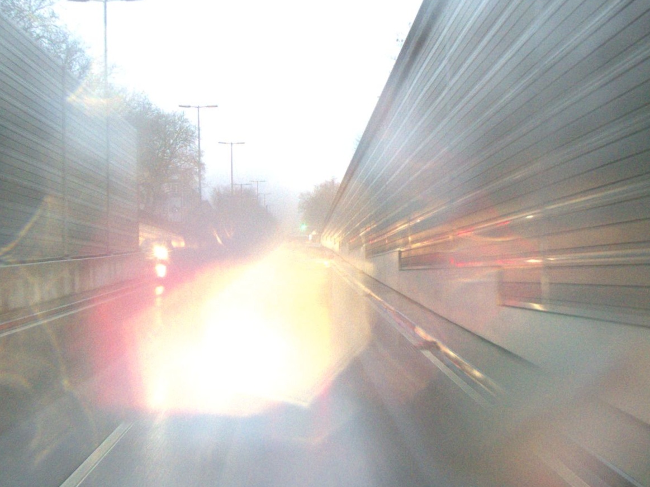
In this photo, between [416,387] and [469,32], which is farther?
[469,32]

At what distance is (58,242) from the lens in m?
20.9

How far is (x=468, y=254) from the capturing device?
14649 mm

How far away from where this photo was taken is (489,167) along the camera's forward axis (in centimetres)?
1290

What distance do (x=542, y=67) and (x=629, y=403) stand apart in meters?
4.08

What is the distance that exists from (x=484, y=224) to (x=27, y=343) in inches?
379

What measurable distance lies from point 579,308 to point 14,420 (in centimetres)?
537

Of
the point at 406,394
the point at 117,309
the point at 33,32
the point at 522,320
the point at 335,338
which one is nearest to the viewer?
the point at 406,394

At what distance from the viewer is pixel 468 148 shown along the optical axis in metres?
14.5

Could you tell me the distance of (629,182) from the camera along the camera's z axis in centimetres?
753

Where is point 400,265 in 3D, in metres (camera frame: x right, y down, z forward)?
(2.03, 0.56, 24.35)

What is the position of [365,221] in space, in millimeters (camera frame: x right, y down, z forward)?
(1667, -838, 36998)

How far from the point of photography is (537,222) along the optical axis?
10.4 metres

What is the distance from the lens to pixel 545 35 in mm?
9863

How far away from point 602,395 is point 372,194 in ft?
84.5

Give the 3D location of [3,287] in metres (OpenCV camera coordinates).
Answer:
(-5.89, 0.78, 16.43)

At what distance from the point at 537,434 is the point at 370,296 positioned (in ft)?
57.7

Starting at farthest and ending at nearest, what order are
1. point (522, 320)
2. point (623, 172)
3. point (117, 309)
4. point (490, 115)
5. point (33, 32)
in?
point (117, 309), point (33, 32), point (490, 115), point (522, 320), point (623, 172)

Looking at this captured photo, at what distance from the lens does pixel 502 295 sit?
12338mm

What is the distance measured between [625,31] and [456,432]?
3.47m

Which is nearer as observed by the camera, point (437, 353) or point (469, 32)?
point (437, 353)

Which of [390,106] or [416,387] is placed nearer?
[416,387]

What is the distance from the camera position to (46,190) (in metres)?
20.0
